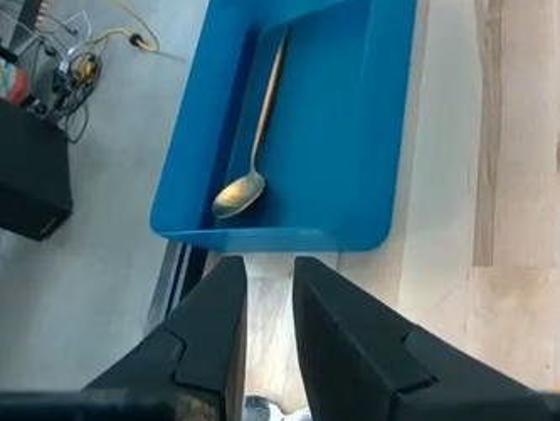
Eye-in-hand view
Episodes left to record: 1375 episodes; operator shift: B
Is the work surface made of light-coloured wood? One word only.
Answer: Yes
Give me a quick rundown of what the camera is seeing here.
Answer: A blue bin with a gold-coloured spoon in it sits on a light wood tabletop, in front of two dark gripper fingers. Off to the left is a grey floor with a black boxy object and a tangle of cables.
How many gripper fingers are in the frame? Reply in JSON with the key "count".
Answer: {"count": 2}
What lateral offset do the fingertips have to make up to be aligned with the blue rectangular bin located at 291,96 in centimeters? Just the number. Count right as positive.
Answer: 5.2
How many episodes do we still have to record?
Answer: There are 1375 episodes left to record.
